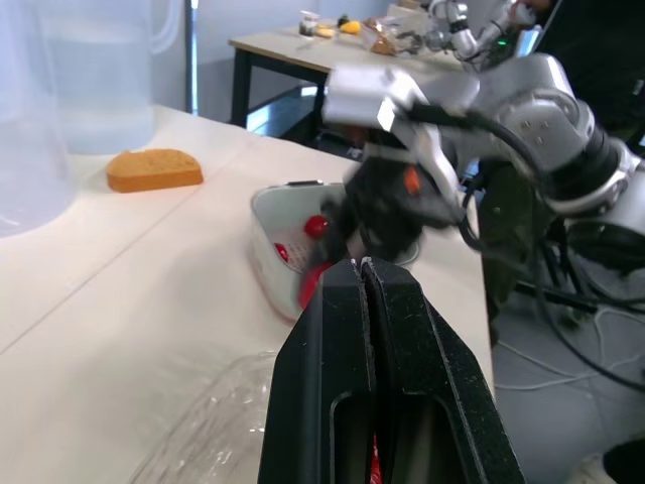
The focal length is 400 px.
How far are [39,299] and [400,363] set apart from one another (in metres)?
0.394

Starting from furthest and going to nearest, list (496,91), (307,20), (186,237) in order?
(307,20)
(186,237)
(496,91)

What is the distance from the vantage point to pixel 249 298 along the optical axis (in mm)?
390

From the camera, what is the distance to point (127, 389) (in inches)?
11.53

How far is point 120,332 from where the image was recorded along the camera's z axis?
0.336m

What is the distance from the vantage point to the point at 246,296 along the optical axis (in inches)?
15.41

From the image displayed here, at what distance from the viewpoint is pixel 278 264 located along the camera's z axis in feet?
1.088

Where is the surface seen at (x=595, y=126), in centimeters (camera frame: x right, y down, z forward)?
(18.2, -7.9, 26.5)

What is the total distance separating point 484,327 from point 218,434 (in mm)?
289

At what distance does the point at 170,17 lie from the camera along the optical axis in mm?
591

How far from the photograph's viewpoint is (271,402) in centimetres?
6.1

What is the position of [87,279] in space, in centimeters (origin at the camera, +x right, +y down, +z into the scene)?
(-22.8, 3.5, 37.8)

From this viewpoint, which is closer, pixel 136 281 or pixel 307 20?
pixel 136 281

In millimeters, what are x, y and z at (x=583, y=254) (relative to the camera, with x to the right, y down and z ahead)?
(203, 9, 312)

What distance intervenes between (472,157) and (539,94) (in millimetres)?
54

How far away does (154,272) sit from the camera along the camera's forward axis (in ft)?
1.310

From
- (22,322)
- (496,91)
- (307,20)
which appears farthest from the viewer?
(307,20)

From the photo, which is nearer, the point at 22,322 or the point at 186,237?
the point at 22,322

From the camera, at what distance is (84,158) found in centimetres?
54.5

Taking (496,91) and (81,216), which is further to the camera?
(81,216)

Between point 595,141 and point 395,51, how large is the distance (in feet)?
4.428

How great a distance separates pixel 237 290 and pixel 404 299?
343mm

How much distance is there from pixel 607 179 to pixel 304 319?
289 mm
